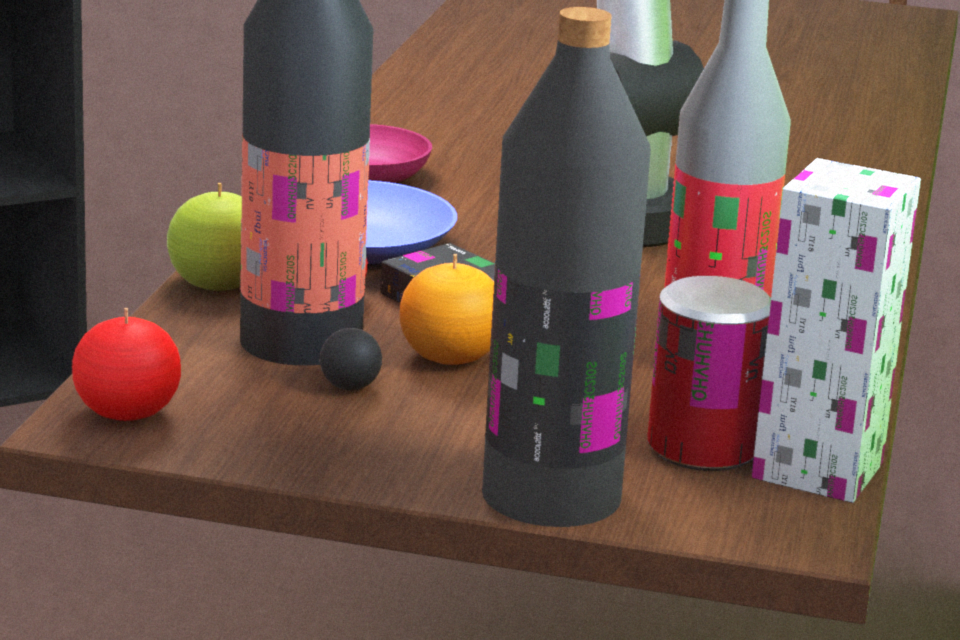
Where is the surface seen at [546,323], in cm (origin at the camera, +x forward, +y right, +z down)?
(135.3, 3.9, 0.2)

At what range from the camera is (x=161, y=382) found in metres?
1.484

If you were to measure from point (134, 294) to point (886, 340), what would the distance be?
2.337 m

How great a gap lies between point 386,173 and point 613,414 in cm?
58.8

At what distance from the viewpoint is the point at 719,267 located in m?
1.576

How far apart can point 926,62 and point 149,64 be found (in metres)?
2.669

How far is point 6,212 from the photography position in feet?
11.210

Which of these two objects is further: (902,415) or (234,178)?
(234,178)

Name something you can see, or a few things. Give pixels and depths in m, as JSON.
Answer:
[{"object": "can", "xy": [708, 372], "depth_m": 1.454}, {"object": "ball", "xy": [351, 359], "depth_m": 1.547}]

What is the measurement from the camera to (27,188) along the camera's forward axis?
124.05 inches

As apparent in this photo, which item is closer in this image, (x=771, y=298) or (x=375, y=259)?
(x=771, y=298)

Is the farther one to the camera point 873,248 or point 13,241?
point 13,241

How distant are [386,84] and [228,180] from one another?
195.3 cm

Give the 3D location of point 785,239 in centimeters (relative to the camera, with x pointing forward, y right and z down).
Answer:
(141.2, 18.8, -5.0)

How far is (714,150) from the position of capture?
1.547 m

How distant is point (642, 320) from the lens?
171.4 centimetres

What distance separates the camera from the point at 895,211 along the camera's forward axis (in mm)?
1388

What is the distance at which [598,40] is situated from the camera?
131.6cm
